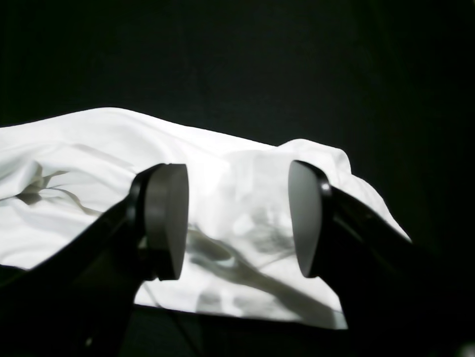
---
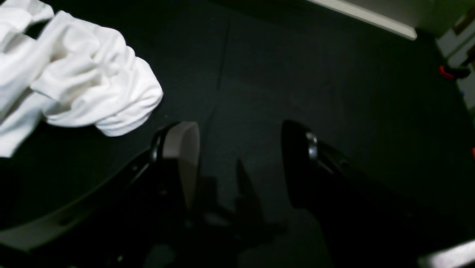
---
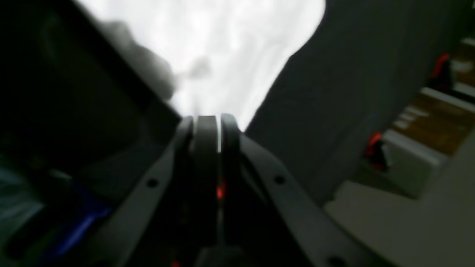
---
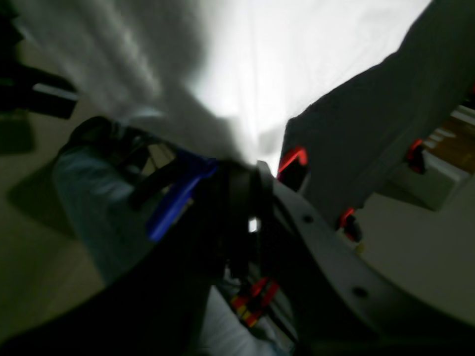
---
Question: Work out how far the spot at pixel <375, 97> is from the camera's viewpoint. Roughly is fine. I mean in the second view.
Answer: 0.41 metres.

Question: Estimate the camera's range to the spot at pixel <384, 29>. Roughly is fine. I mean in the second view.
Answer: 0.55 metres.

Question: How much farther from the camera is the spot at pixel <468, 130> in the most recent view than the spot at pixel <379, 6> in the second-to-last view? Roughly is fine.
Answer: 1.31 metres.

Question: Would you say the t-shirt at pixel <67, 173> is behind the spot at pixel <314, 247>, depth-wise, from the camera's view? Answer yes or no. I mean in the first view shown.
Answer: Yes.

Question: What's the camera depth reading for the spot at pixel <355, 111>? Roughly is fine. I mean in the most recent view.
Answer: 0.30 metres.

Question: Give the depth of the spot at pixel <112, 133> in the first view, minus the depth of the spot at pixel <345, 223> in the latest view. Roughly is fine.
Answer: -0.30 metres.

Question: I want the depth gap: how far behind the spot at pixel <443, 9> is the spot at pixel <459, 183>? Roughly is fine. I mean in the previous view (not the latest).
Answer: 1.20 metres.

